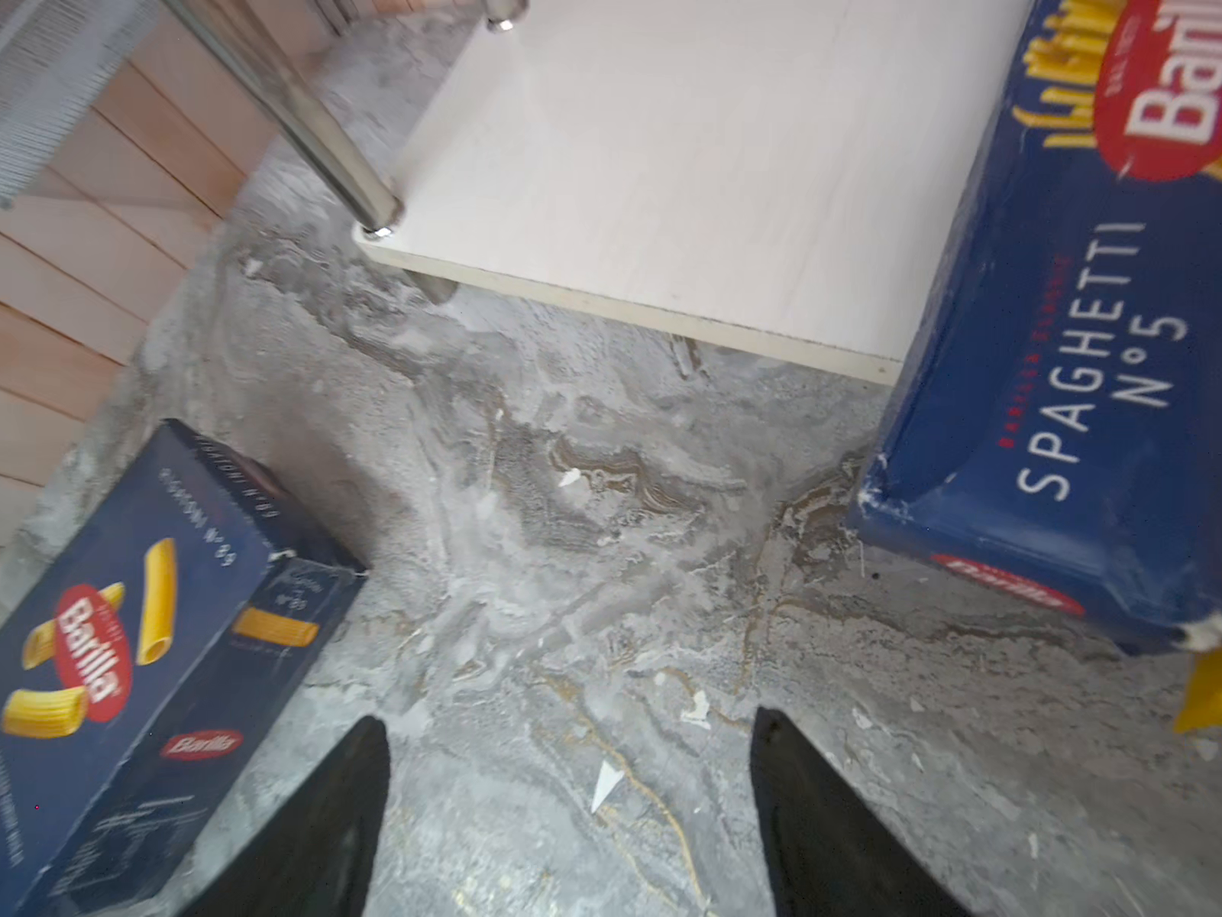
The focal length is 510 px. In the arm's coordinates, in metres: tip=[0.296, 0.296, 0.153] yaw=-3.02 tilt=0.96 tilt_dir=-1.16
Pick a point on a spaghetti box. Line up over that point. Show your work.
Spaghetti box: pixel (96, 730)
Going straight down, the gripper lands at: (682, 720)
Gap right in the image: about -0.256 m
Gap up in the image: about -0.004 m
Image right, in the arm's axes = (cos(yaw), sin(yaw)) = (cos(-3.02), sin(-3.02)) = (-0.993, -0.121)
Image up, in the arm's axes = (-sin(yaw), cos(yaw)) = (0.121, -0.993)
Move = gap right * image right + gap up * image up = -0.256 * (-0.993, -0.121) + (-0.004) * (0.121, -0.993) = (0.254, 0.035) m
New position = tip + move = (0.296, 0.296) + (0.254, 0.035) = (0.550, 0.331) m
Distance to move = sqrt(0.254^2 + 0.035^2) = 0.256 m
Lined up to begin with (within 0.02 m)? 0.256 >= 0.02, so no
